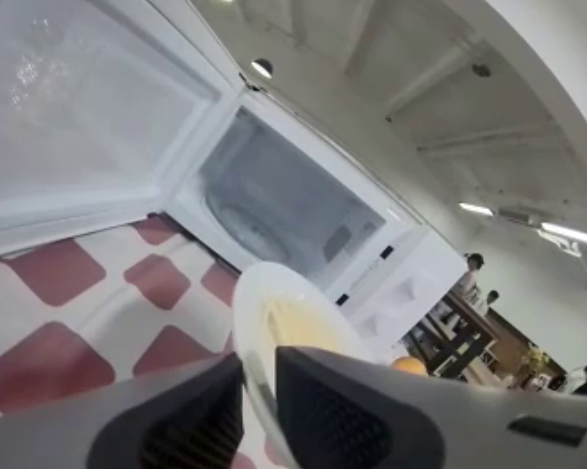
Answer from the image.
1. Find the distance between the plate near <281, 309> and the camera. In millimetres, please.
163 mm.
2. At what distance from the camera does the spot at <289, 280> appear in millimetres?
181 mm.
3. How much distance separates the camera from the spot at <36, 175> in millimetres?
147 mm.
